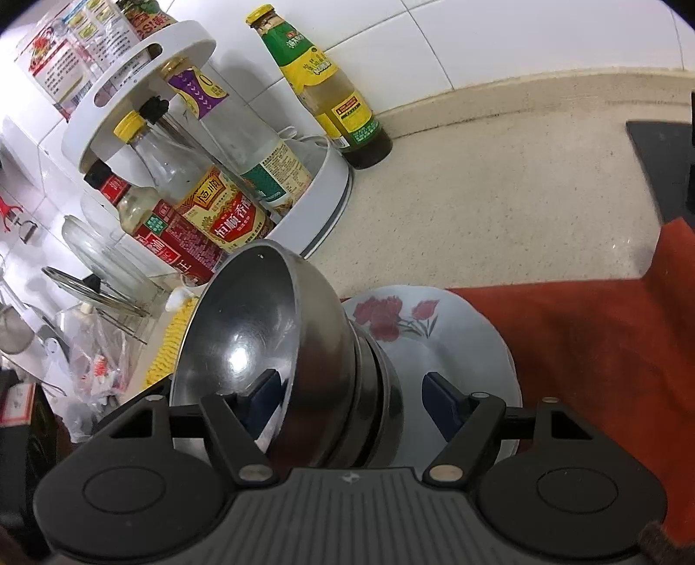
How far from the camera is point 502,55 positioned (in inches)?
10.47

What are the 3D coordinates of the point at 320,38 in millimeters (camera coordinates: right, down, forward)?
(-38, -353, 330)

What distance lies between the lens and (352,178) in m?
0.43

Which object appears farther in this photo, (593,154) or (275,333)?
(593,154)

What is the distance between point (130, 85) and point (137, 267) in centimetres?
41.1

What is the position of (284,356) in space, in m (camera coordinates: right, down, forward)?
(-0.034, 0.029, 0.166)

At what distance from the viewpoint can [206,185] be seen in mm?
284

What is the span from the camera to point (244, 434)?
0.233ft

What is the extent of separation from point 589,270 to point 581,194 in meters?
0.08

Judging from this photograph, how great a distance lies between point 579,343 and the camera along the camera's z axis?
0.15m

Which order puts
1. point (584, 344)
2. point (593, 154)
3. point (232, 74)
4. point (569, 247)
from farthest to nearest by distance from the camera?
point (232, 74)
point (593, 154)
point (569, 247)
point (584, 344)

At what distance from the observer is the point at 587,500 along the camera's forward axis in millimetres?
40

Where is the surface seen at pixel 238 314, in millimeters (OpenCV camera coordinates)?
(-60, 7, 169)

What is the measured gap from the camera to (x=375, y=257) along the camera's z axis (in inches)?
12.12

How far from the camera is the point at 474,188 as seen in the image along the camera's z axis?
283 mm

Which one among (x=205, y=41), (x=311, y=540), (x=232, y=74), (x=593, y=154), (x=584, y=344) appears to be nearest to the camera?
(x=311, y=540)

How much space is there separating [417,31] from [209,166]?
0.29m

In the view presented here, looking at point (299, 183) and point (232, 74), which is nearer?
point (299, 183)

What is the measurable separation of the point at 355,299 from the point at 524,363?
126mm

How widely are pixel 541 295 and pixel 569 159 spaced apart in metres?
0.16

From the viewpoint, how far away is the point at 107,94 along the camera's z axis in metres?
0.20

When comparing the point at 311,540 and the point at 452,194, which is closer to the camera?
the point at 311,540

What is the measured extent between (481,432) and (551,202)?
0.23 metres
